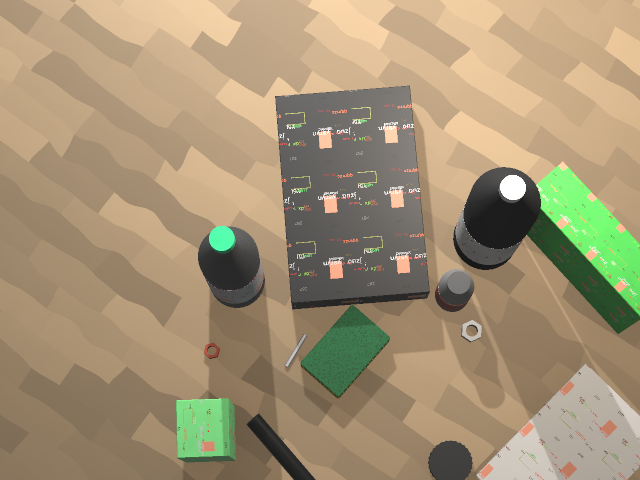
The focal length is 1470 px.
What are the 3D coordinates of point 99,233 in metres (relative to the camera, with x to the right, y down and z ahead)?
(-0.304, -0.009, 2.033)

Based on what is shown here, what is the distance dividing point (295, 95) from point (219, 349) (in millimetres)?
361

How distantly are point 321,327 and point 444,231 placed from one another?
0.216 meters

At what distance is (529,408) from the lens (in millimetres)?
1984

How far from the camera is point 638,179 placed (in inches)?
80.48

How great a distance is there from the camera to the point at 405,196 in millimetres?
1982

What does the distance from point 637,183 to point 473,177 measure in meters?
0.227

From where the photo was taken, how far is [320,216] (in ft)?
6.488

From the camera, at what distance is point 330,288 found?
1.959 metres

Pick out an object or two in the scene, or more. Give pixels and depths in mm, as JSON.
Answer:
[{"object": "box", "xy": [351, 197], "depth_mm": 1982}, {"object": "sponge", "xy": [345, 351], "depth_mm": 1970}]

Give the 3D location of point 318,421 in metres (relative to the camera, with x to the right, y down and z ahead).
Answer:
(-0.002, 0.244, 1.982)

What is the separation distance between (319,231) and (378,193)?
95 millimetres

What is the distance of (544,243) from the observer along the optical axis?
1.983m

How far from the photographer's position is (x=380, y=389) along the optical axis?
6.529 ft

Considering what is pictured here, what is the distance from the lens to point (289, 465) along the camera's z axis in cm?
191.1
